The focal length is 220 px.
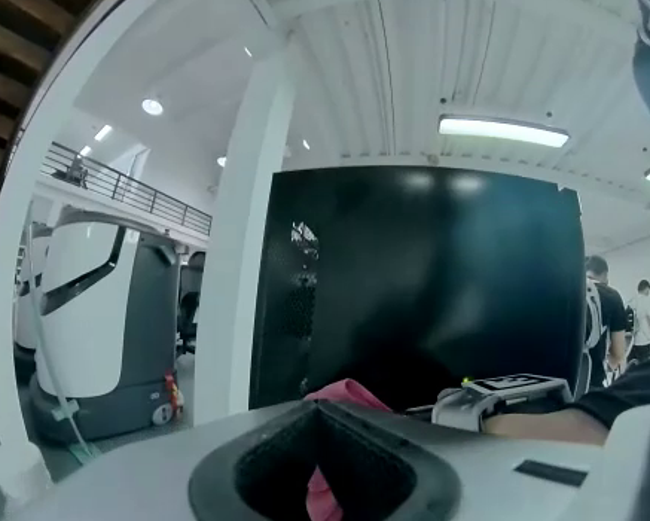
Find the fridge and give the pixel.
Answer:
(427, 273)

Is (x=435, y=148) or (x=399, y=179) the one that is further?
(x=435, y=148)

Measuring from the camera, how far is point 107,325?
720mm

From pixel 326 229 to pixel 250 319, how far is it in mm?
958

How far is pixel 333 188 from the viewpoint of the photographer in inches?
10.08

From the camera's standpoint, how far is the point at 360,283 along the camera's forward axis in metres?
0.24

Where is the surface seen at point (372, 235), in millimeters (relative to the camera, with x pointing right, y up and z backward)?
(51, 27, -241)

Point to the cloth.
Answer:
[345, 395]

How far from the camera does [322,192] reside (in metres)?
0.26

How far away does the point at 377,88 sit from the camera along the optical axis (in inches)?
70.07

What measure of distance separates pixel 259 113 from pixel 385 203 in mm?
1299

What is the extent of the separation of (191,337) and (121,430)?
52.93 inches

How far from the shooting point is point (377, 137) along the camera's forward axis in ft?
7.95

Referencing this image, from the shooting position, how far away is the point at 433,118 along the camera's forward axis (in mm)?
1985

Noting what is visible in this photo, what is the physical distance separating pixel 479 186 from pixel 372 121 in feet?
7.95

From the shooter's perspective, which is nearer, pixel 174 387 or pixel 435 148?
pixel 174 387

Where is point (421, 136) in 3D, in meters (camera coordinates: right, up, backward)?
(1.061, 1.384, -2.272)

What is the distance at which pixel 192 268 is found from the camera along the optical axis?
1.86 meters

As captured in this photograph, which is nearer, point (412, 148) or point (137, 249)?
point (137, 249)
